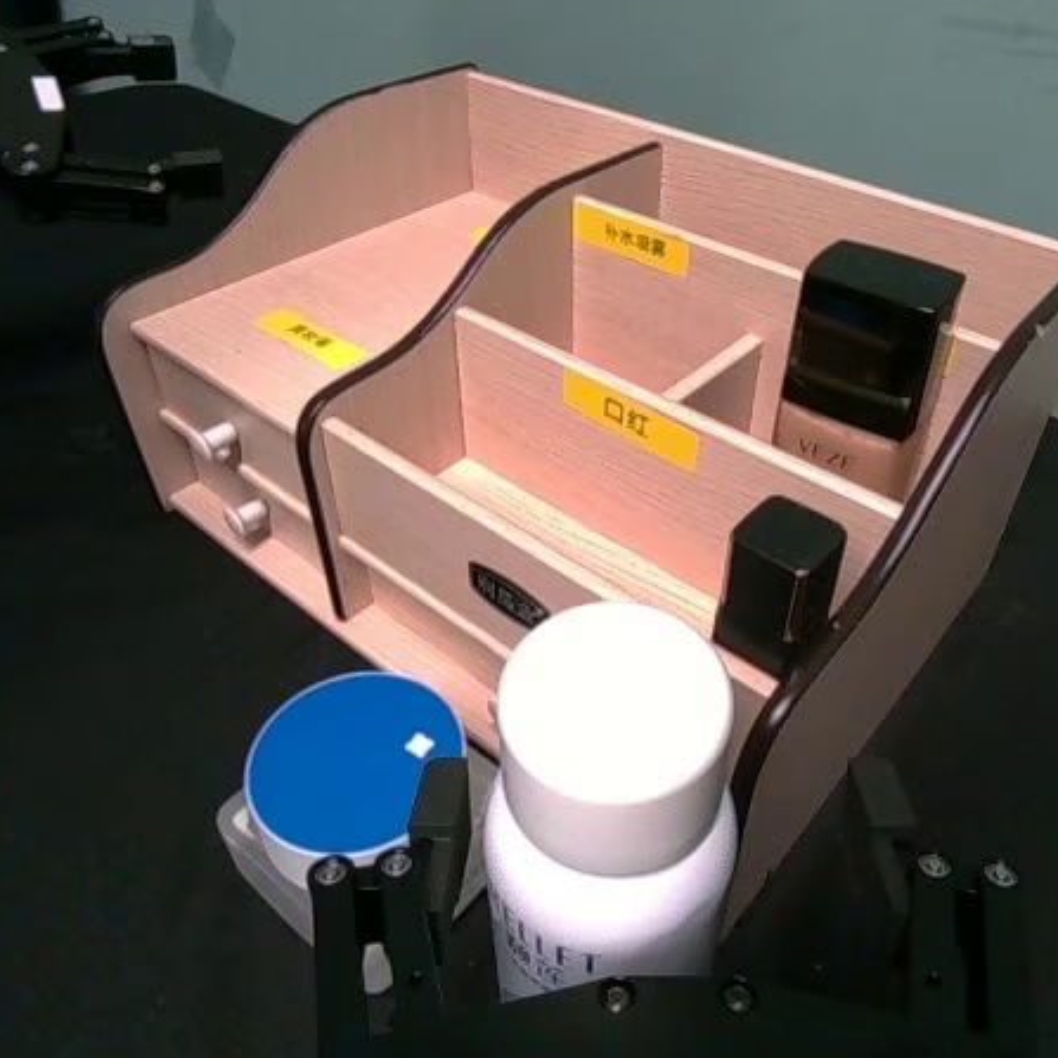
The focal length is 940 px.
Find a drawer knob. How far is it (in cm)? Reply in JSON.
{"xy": [249, 517], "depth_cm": 34.1}
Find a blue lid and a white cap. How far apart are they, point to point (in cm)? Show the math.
Blue lid: at (339, 758), depth ≈ 22.8 cm
White cap: at (616, 706), depth ≈ 13.6 cm
Difference across the image ≈ 7.6 cm
Depth difference = 22.8 − 13.6 = 9.2 cm
Straight-line distance = √(difference across the image² + depth difference²) = √(7.6² + 9.2²) = 11.9 cm
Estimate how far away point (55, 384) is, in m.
0.444
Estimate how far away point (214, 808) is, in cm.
27.6
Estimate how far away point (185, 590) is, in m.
0.343
